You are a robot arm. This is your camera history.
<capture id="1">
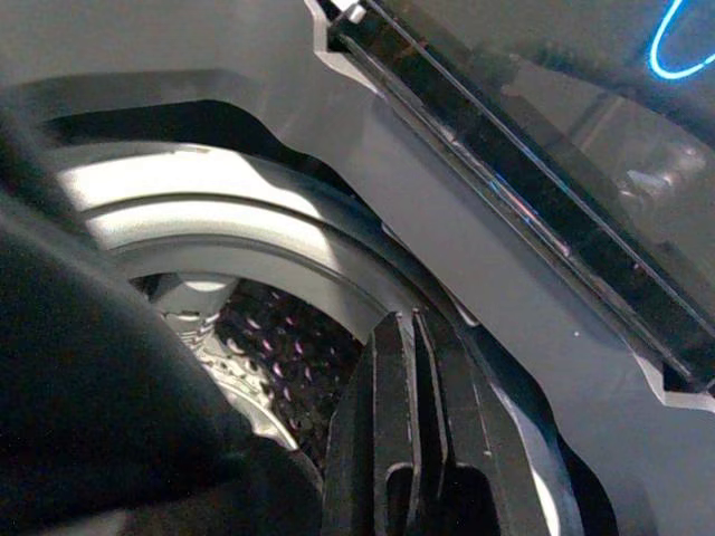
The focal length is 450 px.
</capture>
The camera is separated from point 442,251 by twenty-nine centimetres.
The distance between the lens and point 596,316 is twenty-five centimetres.
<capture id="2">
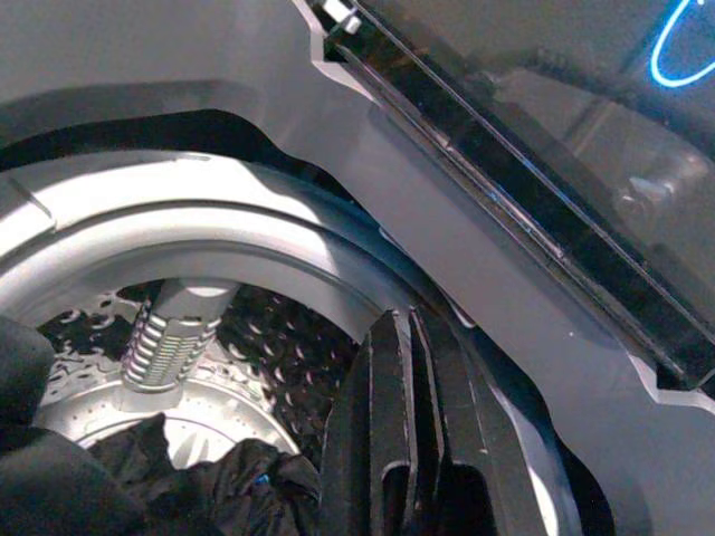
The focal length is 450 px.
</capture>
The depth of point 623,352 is twenty-four centimetres.
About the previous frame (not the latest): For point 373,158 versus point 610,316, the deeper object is point 373,158.
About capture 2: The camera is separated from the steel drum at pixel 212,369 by sixty centimetres.
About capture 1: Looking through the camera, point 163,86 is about twenty-four centimetres away.
